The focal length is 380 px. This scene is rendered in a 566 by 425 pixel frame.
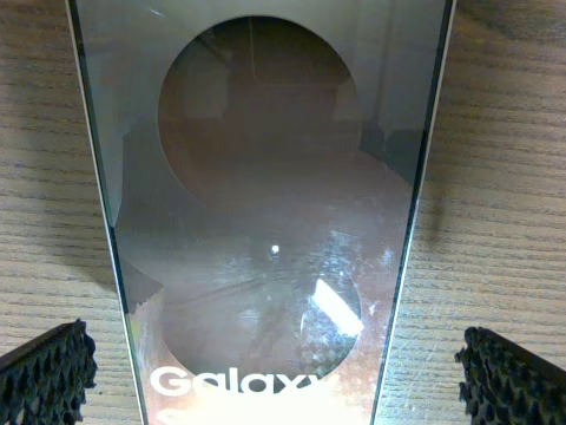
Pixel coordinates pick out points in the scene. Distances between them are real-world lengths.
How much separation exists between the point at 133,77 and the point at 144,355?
3.06 inches

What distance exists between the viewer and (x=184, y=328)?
0.109 m

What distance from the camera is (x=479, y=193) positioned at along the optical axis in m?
0.105

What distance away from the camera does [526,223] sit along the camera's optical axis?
0.109 metres

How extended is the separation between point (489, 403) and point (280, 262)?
59 millimetres

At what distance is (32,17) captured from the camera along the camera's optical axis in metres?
0.083

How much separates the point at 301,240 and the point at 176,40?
0.055 metres

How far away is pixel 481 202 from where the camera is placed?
10.6 cm

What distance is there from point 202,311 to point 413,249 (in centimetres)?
6.3

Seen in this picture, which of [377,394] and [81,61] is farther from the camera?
[377,394]

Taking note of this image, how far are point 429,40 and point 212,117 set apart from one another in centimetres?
5.2

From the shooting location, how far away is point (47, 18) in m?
0.083

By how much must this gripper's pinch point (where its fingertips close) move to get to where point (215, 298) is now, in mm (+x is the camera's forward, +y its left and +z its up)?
(10, 18, 10)

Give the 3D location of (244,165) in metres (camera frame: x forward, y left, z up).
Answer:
(0.092, 0.009, 0.011)

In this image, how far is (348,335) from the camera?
0.113 m

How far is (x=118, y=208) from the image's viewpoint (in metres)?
0.096

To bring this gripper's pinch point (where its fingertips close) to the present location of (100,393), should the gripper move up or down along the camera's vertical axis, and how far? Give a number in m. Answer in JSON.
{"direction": "down", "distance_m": 0.027}

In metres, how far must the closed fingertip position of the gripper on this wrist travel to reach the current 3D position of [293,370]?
0.025

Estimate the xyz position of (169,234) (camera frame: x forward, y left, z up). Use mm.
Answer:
(98, 29, -6)

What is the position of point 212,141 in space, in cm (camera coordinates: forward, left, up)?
(9.0, 1.6, 1.7)

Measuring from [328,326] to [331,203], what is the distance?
3.8cm

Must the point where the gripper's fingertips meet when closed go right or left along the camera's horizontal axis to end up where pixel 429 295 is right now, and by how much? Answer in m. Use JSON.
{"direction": "right", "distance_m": 0.046}

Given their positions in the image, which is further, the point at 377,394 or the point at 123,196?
the point at 377,394

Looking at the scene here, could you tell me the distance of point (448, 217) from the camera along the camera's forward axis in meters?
0.108

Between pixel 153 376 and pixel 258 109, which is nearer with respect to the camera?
pixel 258 109
